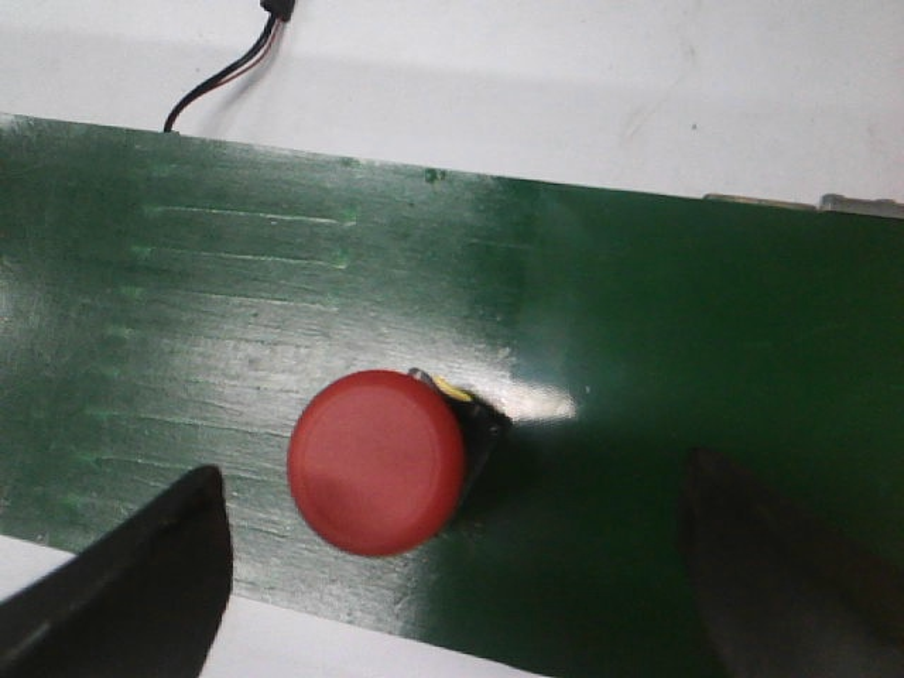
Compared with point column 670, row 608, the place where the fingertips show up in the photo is higher.
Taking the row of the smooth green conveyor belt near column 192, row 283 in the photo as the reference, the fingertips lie below it.
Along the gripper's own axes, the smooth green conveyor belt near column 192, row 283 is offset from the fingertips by 9.1cm to the left, 0.0cm up and 12.9cm forward.
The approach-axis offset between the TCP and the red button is 1.9cm.
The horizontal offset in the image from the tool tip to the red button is 1.7cm to the left.
